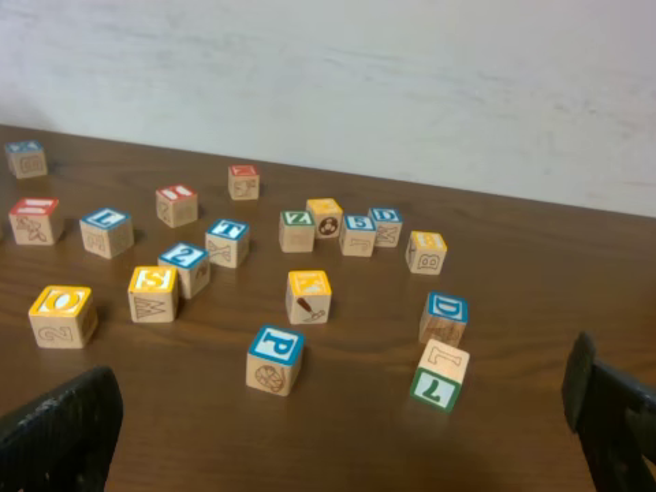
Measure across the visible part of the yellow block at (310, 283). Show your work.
Physical size: about 3.1 cm
Endpoints: (290, 283), (330, 283)
Apparent size = 330 - 290 = 40 px
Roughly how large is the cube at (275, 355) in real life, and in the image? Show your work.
Physical size: about 4.1 cm
Endpoints: (265, 391), (283, 329)
Apparent size = sqrt((283 - 265)^2 + (391 - 329)^2) = 65 px
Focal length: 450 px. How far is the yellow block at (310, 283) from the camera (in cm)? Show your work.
Distance from the camera = focal length * physical size / apparent size = 450 * 3.1 / 40 = 34.9 cm
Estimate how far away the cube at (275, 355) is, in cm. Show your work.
Distance from the camera = focal length * physical size / apparent size = 450 * 4.1 / 65 = 28.4 cm
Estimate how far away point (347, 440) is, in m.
0.269
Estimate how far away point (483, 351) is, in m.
0.353
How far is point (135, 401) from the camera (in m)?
0.270
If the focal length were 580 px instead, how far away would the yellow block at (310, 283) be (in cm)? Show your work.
Distance from the camera = focal length * physical size / apparent size = 580 * 3.1 / 40 = 45.0 cm
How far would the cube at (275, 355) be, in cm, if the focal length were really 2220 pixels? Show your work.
Distance from the camera = focal length * physical size / apparent size = 2220 * 4.1 / 65 = 140.0 cm
